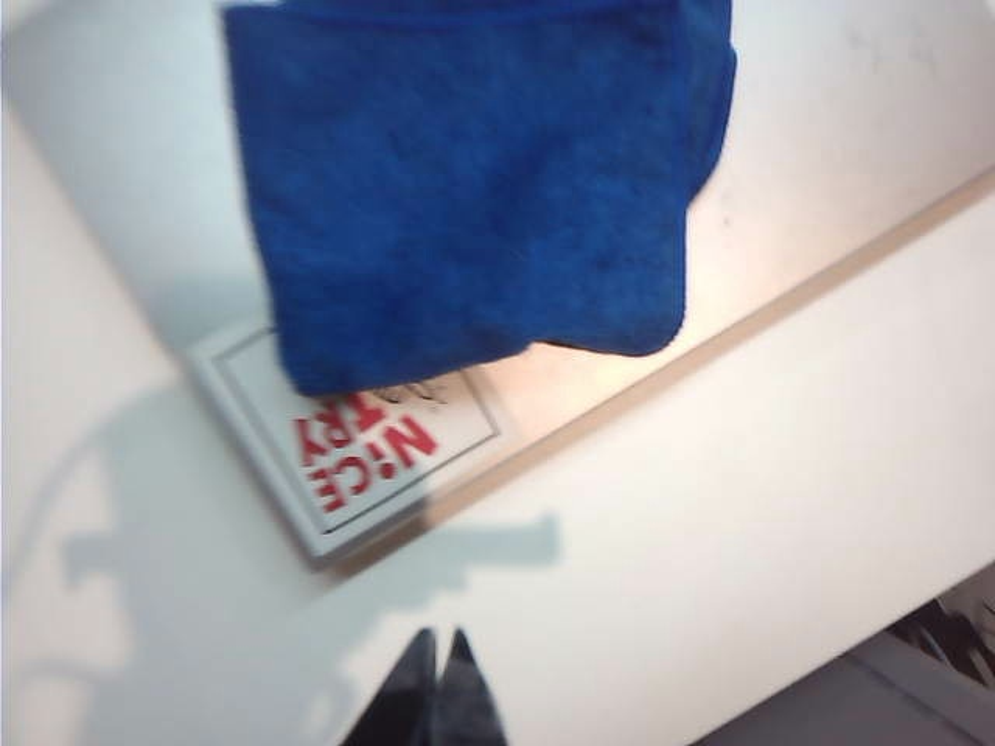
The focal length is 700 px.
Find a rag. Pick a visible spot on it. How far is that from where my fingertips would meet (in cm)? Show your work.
Where the fingertips would meet: pixel (441, 657), depth ~ 9.5 cm
Rag: pixel (468, 173), depth ~ 23.6 cm
Forward = object depth - fingertip depth = 23.6 - 9.5 = 14.1 cm
Right of the fingertips ~ -0.5 cm
Down from the fingertips ~ -10.5 cm
Straight-line distance = sqrt(forward**2 + right**2 + down**2) = sqrt(14.1**2 + (-0.5)**2 + (-10.5)**2) = 17.6 cm
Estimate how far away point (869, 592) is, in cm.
28.8
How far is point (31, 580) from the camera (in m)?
0.293
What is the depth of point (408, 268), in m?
0.237
